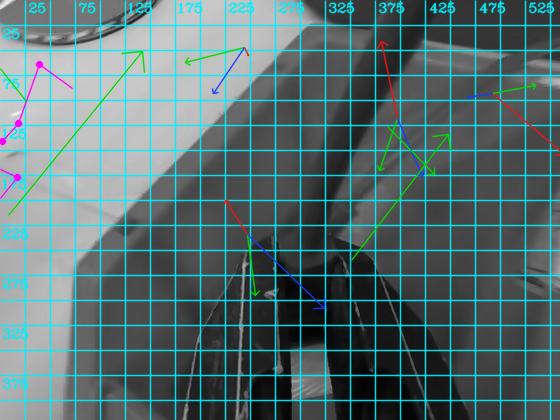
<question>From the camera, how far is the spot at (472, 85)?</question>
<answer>Somewhere near 12.9 centimetres.</answer>
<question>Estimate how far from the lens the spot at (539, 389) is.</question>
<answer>The depth is 8.3 centimetres.</answer>
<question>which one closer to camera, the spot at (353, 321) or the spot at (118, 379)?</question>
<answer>The spot at (353, 321) is in front.</answer>
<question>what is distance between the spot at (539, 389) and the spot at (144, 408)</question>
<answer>Around 9.9 centimetres.</answer>
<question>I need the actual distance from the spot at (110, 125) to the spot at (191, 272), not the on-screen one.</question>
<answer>I get 18.5 centimetres.</answer>
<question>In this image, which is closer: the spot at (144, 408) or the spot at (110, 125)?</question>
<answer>The spot at (144, 408) is in front.</answer>
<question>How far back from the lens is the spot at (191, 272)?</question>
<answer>The spot at (191, 272) sits about 13.6 centimetres away.</answer>
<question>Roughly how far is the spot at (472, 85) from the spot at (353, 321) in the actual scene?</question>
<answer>Around 10.0 centimetres.</answer>
